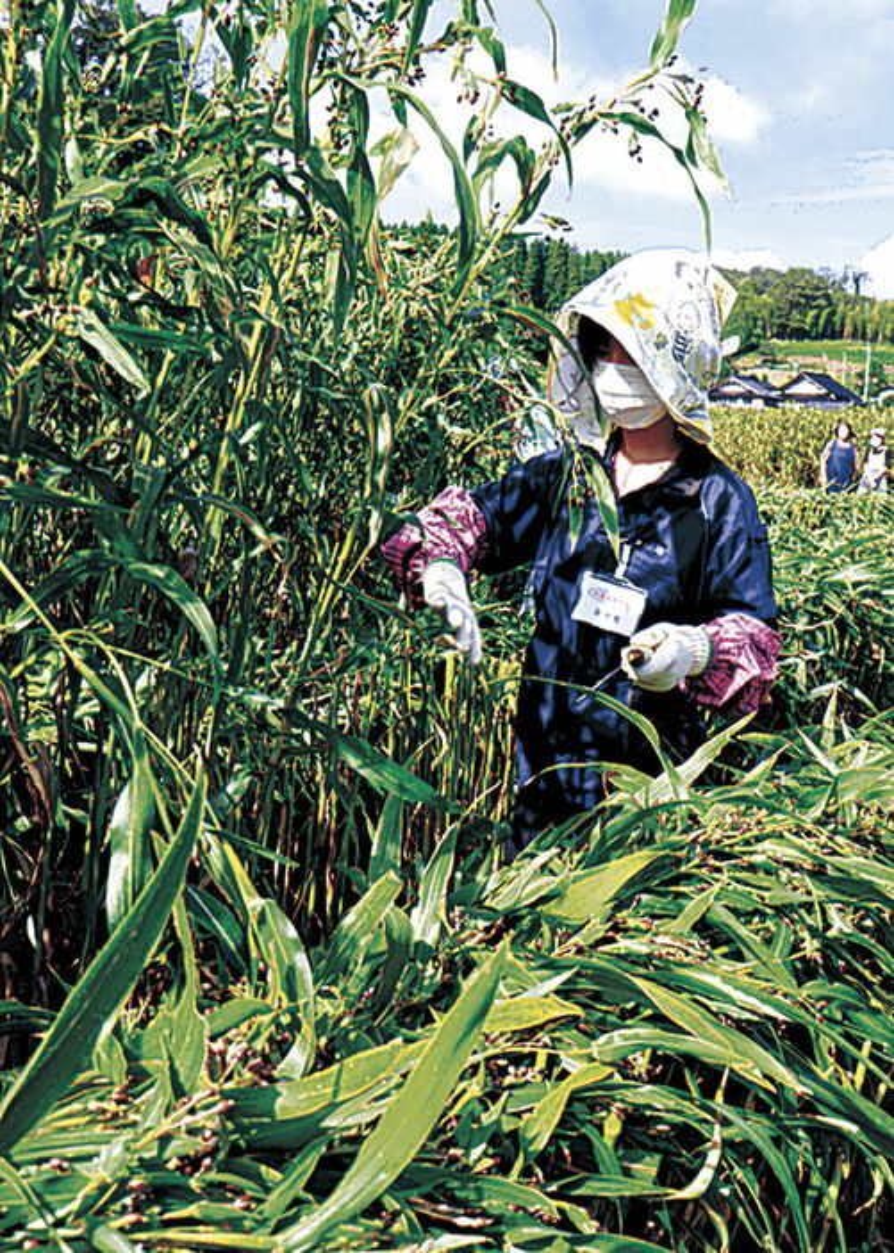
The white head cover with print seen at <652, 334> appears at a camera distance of 2.01 metres.
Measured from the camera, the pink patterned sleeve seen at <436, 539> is 2.11 metres away.
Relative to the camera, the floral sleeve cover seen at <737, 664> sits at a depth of 1.98 metres.
